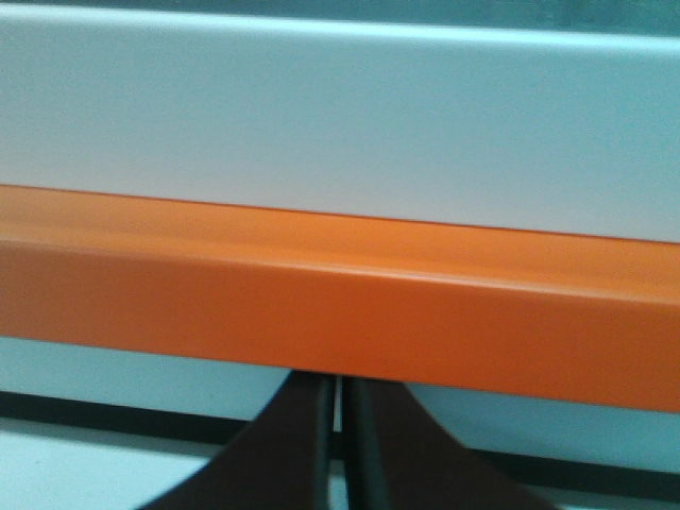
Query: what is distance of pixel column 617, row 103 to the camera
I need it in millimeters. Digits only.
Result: 87
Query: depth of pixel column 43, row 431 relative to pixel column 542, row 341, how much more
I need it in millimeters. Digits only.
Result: 70
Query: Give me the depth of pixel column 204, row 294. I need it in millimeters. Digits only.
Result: 97
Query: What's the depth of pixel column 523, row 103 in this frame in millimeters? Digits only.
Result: 90
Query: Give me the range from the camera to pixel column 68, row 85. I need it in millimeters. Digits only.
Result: 104
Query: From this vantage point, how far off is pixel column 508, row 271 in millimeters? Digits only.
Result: 95
